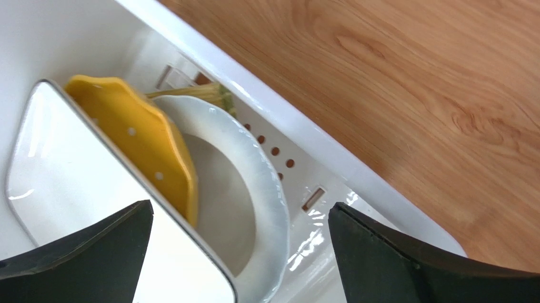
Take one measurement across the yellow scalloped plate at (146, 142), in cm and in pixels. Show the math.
Real span: about 13.3 cm
Edge pixels: (90, 76), (197, 190)
Apparent span = sqrt((197 - 90)^2 + (190 - 76)^2) = 156 px
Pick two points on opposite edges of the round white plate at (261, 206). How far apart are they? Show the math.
Real span: about 16.9 cm
Edge pixels: (203, 101), (268, 302)
Apparent span = sqrt((268 - 203)^2 + (302 - 101)^2) = 211 px
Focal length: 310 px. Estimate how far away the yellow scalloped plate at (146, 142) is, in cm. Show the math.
Depth = focal length * real span / apparent span = 310 * 13.3 / 156 = 26.4 cm
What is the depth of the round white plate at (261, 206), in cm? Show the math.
Depth = focal length * real span / apparent span = 310 * 16.9 / 211 = 24.8 cm
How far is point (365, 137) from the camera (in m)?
0.296
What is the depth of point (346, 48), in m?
0.286
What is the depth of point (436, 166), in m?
0.283
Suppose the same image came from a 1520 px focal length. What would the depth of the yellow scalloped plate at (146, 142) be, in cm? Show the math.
Depth = focal length * real span / apparent span = 1520 * 13.3 / 156 = 129.6 cm
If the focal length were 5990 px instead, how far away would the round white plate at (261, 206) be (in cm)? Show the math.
Depth = focal length * real span / apparent span = 5990 * 16.9 / 211 = 479.8 cm
